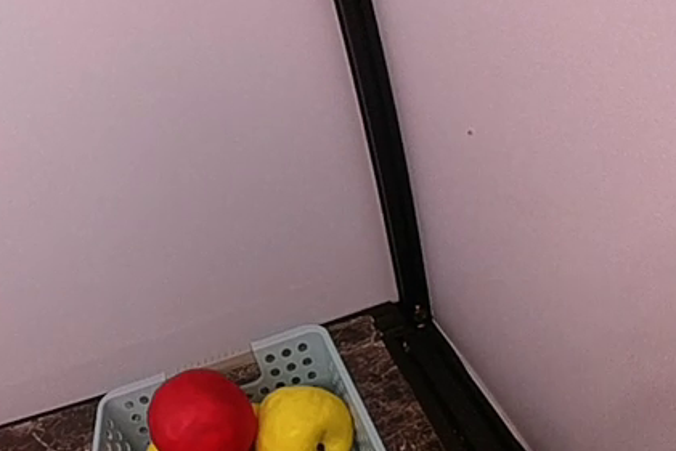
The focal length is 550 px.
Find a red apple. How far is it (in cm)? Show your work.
Location: (201, 414)
Edge pixels: (148, 420), (256, 420)
Apparent size = 256 − 148 = 108 px
Real size ≈ 7.8 cm
Depth = focal length × real size ÷ apparent size = 550 × 7.8 ÷ 108 = 39.7 cm
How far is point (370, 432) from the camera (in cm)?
34.8
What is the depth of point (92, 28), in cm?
46.4
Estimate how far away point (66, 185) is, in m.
0.525
